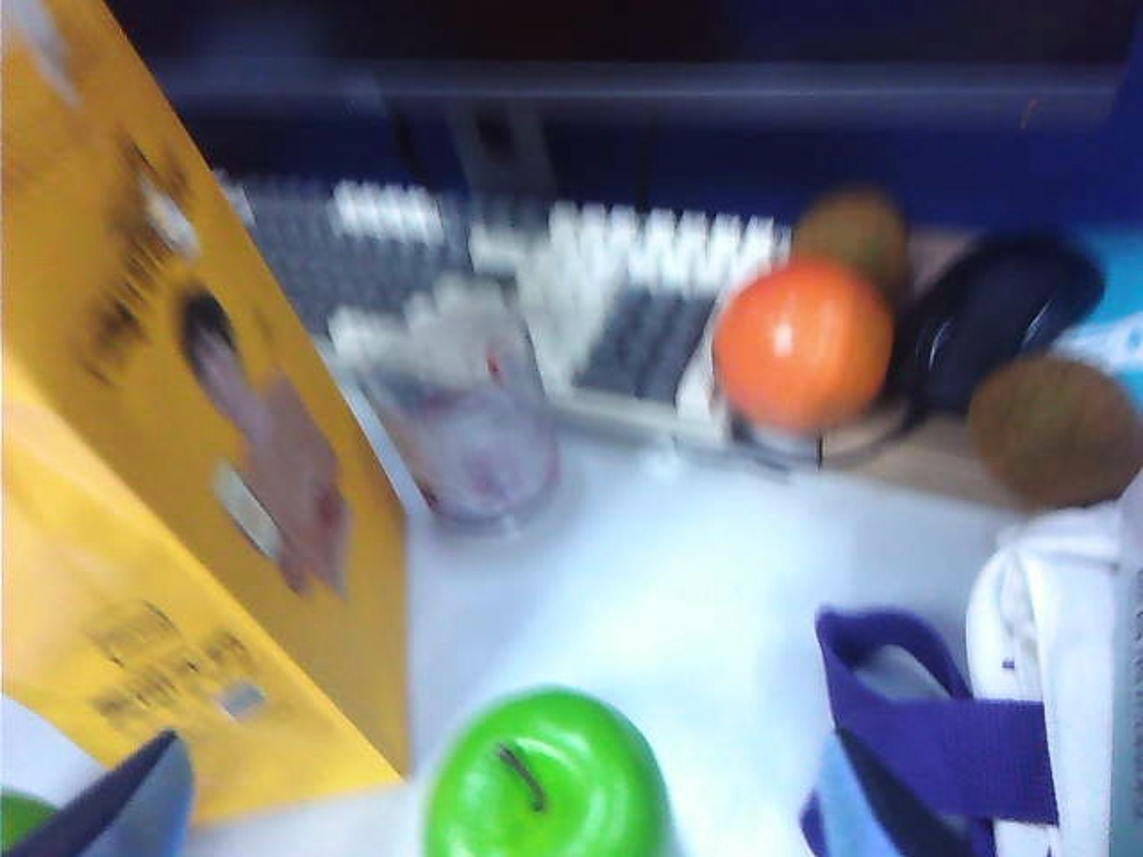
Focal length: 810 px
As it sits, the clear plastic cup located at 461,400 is three inches tall.
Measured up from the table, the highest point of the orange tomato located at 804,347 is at four inches.
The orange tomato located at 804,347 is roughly three inches across.
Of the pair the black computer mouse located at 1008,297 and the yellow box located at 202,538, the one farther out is the black computer mouse.
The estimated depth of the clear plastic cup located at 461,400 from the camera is fourteen inches.
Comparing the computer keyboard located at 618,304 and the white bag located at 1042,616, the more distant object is the computer keyboard.
